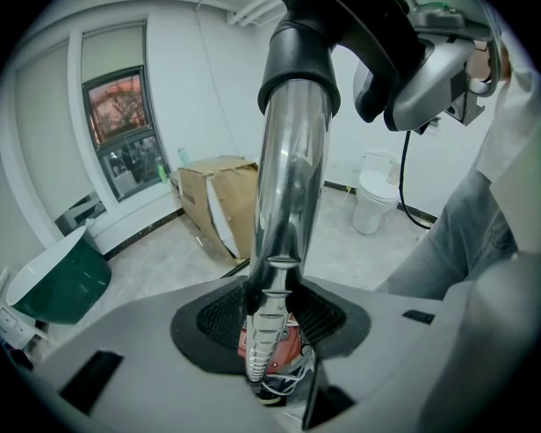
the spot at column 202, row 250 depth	1.04m.
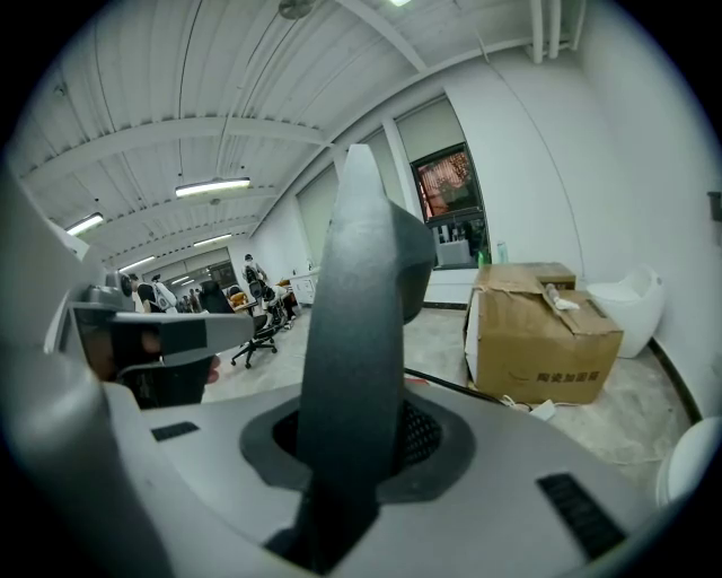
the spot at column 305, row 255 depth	3.58m.
